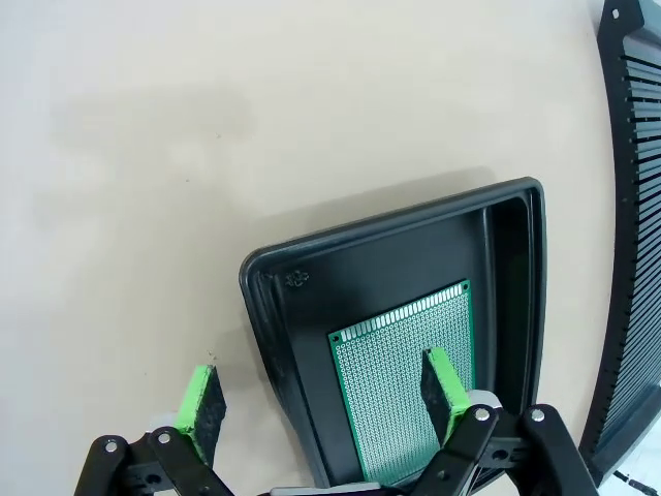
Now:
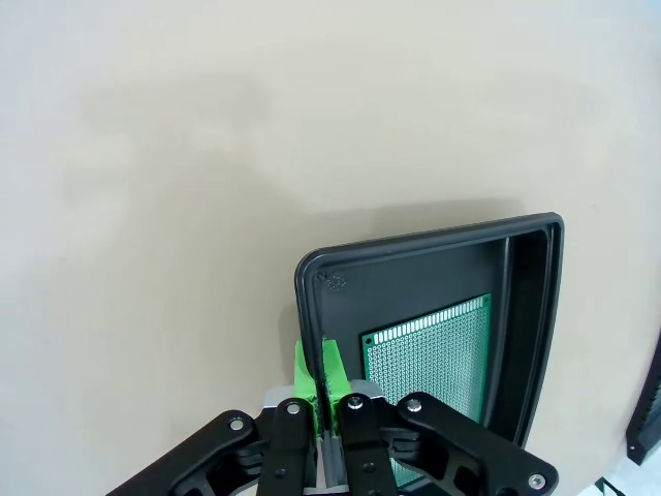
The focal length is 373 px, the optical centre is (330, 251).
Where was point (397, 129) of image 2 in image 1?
[95, 210]
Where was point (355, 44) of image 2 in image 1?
[39, 122]
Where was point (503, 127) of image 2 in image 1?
[254, 165]
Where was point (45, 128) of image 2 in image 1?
out of view
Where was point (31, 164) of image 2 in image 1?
out of view
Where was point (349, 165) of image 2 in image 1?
[53, 264]
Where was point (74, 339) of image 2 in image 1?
out of view
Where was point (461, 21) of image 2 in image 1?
[175, 38]
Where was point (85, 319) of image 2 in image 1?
out of view
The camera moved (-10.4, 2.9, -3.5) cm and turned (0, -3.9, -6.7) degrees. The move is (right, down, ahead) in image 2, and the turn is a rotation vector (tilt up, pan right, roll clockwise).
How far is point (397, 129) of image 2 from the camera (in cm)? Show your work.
In image 1: (95, 210)
Lens distortion: too large to triangulate
Estimated depth ≈ 15.6 cm
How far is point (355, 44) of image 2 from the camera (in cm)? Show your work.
In image 1: (39, 122)
Lens distortion: too large to triangulate
Estimated depth ≈ 14.3 cm
